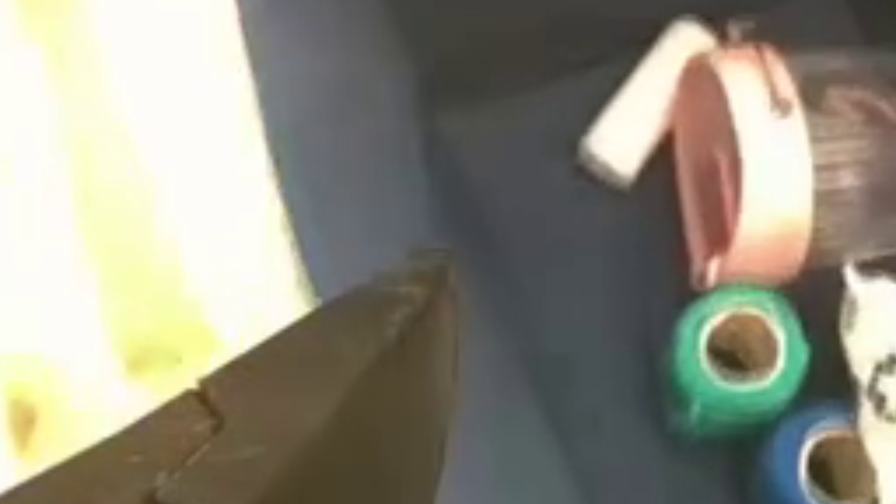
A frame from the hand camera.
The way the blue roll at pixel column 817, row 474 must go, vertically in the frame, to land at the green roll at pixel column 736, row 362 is up.
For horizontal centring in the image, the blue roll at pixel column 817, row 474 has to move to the left.
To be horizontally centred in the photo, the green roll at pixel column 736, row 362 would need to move left.
